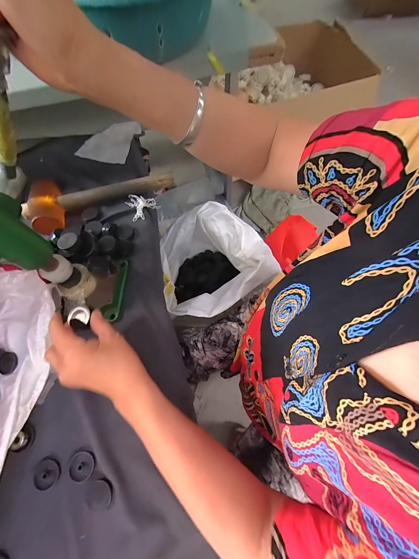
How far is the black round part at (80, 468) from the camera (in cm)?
30.4
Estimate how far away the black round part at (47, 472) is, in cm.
30.4
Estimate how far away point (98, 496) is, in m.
0.290
